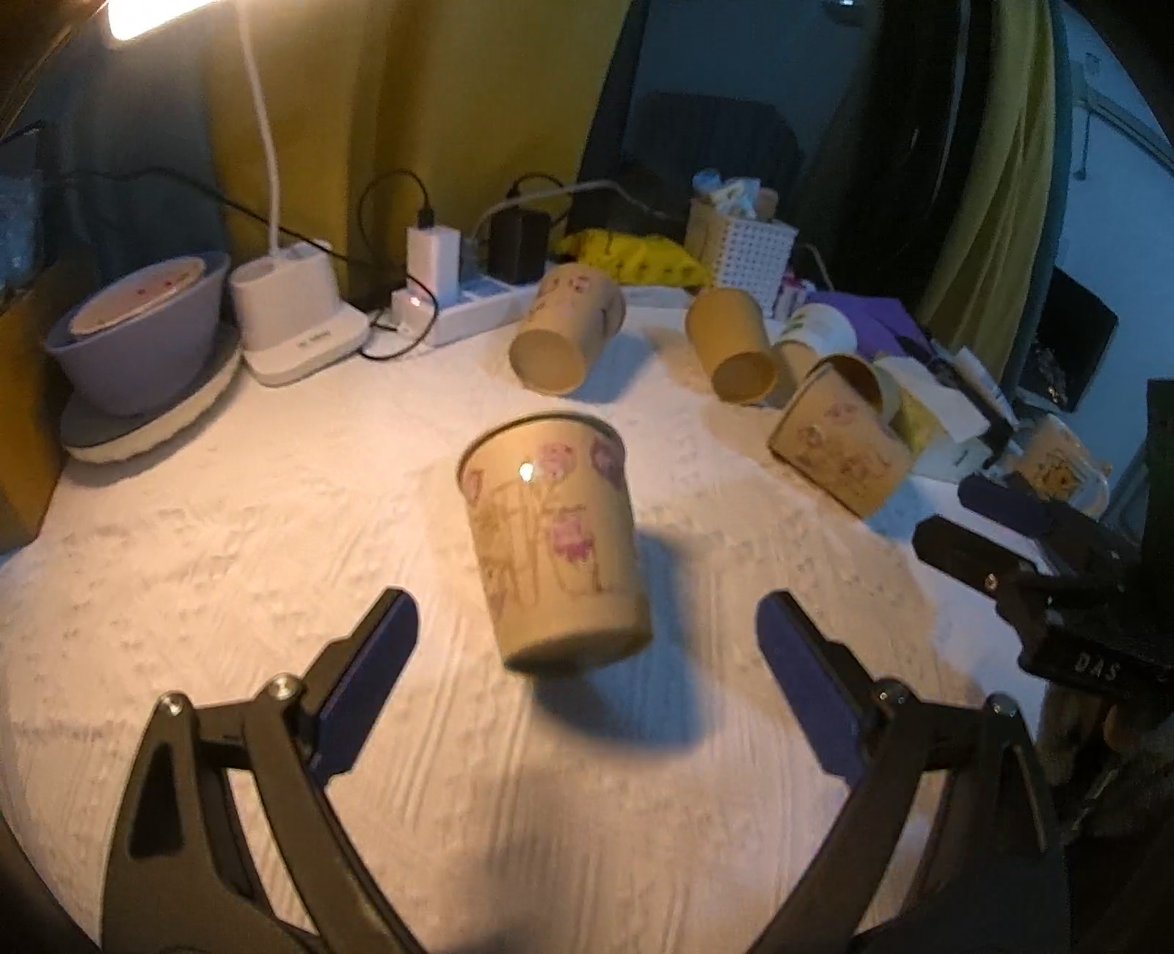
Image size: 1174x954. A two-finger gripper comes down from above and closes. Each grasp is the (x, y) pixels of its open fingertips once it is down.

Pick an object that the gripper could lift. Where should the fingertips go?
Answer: [[442, 554], [654, 542]]

